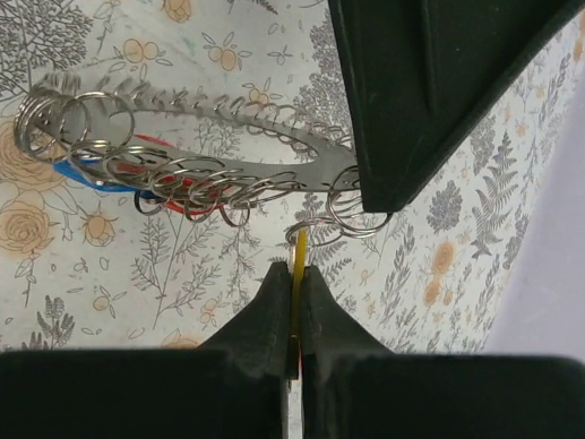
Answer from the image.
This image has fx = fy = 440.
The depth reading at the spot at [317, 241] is 372 millimetres.
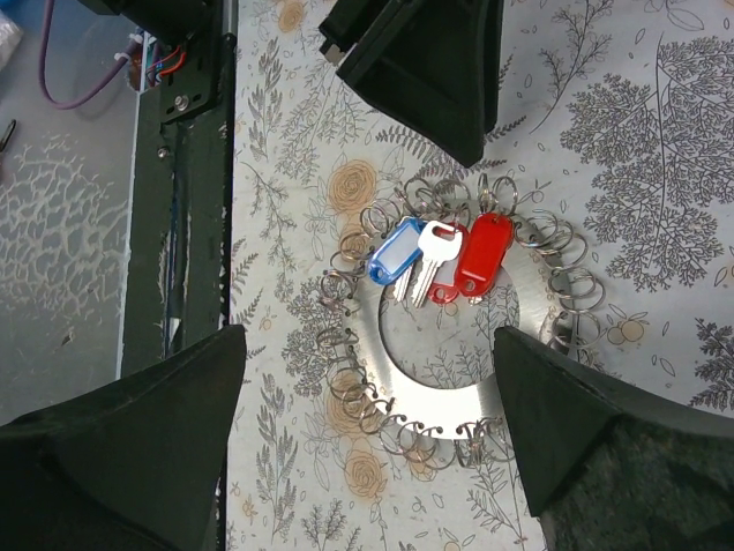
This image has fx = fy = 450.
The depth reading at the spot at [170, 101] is 425 millimetres.
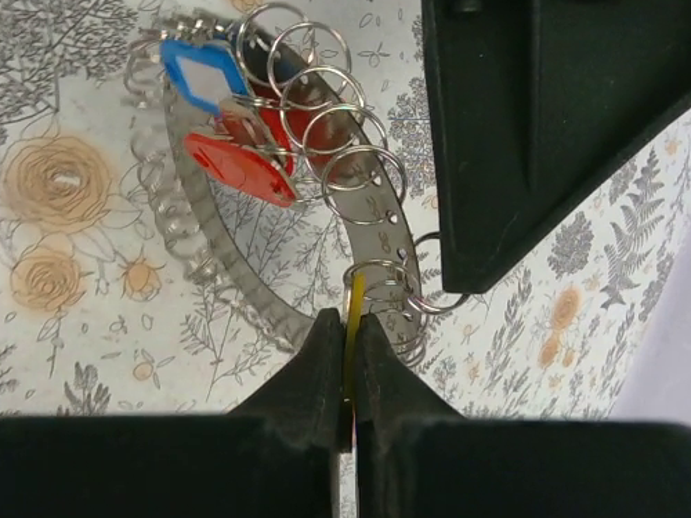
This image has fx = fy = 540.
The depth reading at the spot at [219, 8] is 237 millimetres.
